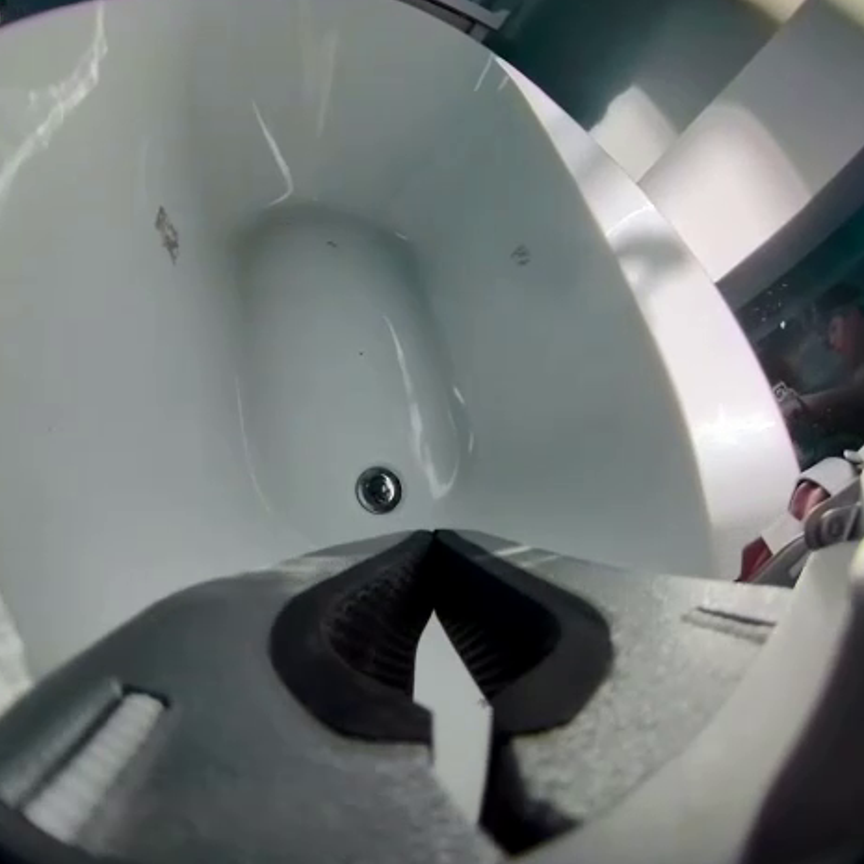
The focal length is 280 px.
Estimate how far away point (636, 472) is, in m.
0.287
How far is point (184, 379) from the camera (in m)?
0.292
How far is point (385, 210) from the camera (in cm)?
60.5
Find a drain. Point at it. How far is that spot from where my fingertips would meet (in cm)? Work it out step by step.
Where the fingertips would meet: pixel (452, 526), depth: about 11.0 cm
Drain: pixel (381, 489), depth: about 39.8 cm
Ahead = object depth - fingertip depth = 39.8 - 11.0 = 28.8 cm
Right of the fingertips: about -8.4 cm
Down from the fingertips: about 8.3 cm
Total distance = sqrt(ahead^2 + right^2 + down^2) = sqrt(28.8^2 + (-8.4)^2 + 8.3^2) = 31.1 cm
